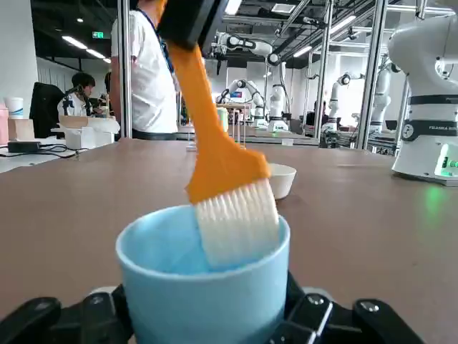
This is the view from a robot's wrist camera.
Q1. From the gripper's perspective, how far above or below its aim is the brush at column 219, row 155?
A: down 0.06 m
B: up 0.06 m
A1. B

Q2. What is the separation between the fingertips and the blue cup at column 208, row 304?
A: 0.13 m
B: 0.07 m
A2. B

